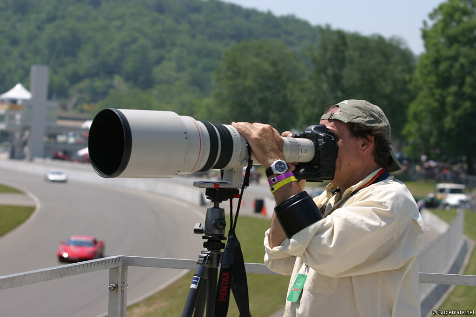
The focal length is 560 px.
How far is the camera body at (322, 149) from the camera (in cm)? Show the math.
Edges: (315, 124), (315, 182)
True size ≈ 29.5 cm
Size in the image = 182 - 124 = 58 px
Distance = focal length * true size / size in the image = 560 * 29.5 / 58 = 284.8 cm
